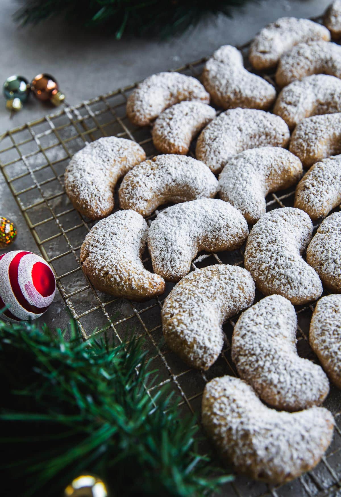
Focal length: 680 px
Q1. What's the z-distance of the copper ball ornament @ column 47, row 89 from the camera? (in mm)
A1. ~506 mm

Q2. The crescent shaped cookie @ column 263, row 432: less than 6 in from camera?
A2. no

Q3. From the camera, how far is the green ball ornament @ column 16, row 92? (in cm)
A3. ~50.8 cm

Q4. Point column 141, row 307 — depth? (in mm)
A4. ~419 mm

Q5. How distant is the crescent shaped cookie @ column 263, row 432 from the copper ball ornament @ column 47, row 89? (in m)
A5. ~0.298 m

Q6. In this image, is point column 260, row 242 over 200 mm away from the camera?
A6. yes

